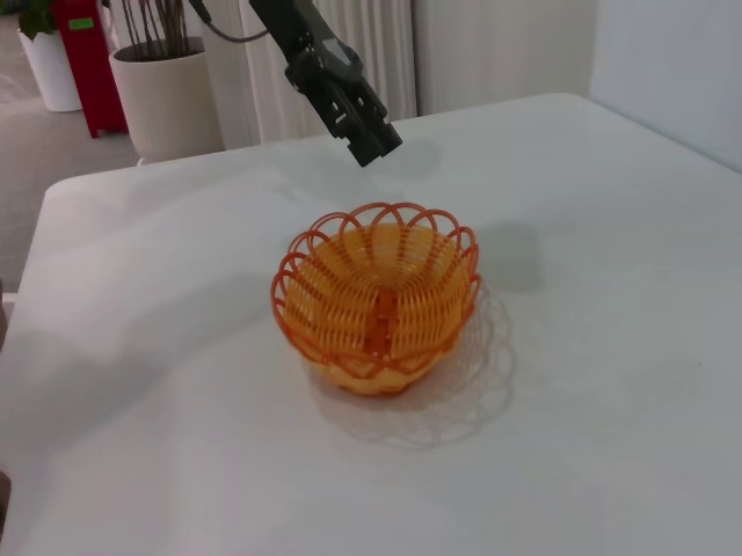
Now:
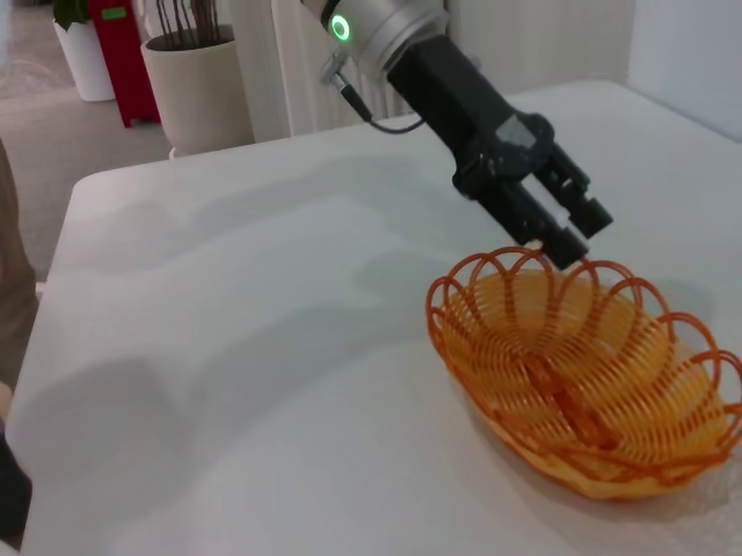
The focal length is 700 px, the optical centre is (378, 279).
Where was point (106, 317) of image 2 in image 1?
[77, 317]
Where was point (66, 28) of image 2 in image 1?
[32, 38]
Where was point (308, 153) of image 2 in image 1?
[279, 158]
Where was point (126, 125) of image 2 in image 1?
[93, 136]
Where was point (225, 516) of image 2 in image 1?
[198, 503]
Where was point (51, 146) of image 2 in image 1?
[16, 156]
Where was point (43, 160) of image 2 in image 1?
[8, 170]
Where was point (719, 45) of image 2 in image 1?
[673, 56]
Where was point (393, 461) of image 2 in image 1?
[363, 448]
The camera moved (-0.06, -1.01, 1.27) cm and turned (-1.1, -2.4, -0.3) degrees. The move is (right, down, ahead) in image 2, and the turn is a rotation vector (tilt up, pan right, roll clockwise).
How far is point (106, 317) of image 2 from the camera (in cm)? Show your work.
Same point in image 1: (77, 317)
Lens distortion: small
Without the rotation = (77, 317) rotated by (1.1, 2.4, 0.3) degrees = (111, 302)
Shift in y = 302 - 317 = -15 px
Pixels from centre = 302 - 279 = 23 px
Depth = (focal length * move down - pixels from centre * move ahead) / shift = (700 * (-1.01) - 23 * 1.27) / (-15) = (-707 - 29.21) / (-15) = -736.21 / (-15) = 49.1 cm
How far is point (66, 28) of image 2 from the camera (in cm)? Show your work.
Same point in image 1: (32, 38)
Lens distortion: small
Without the rotation = (32, 38) rotated by (1.1, 2.4, 0.3) degrees = (67, 26)
Shift in y = 26 - 28 = -2 px, too small to triangulate
Depth by eye ≈ 272.3 cm
